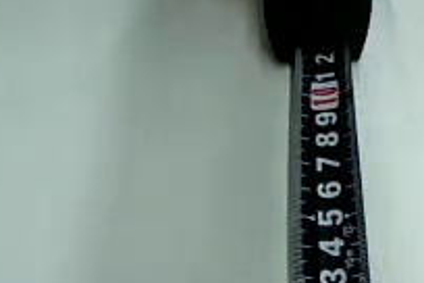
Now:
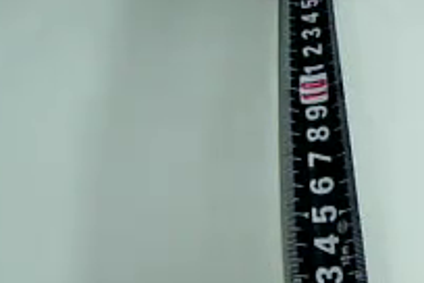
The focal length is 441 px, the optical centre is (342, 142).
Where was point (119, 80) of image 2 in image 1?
[109, 164]
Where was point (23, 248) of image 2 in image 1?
out of view
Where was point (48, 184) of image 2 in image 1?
[35, 281]
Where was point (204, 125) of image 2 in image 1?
[202, 234]
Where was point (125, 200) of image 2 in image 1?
out of view
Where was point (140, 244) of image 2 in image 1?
out of view
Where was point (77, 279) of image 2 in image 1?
out of view
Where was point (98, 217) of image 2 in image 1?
out of view
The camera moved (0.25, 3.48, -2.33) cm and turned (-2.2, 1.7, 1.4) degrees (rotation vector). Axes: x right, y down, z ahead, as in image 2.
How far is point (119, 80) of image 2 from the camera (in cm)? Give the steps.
In image 1: (109, 164)
Lens distortion: too large to triangulate
Depth by eye ≈ 18.6 cm
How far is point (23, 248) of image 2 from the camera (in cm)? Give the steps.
In image 1: out of view, so can't triangulate
Depth by eye ≈ 14.4 cm
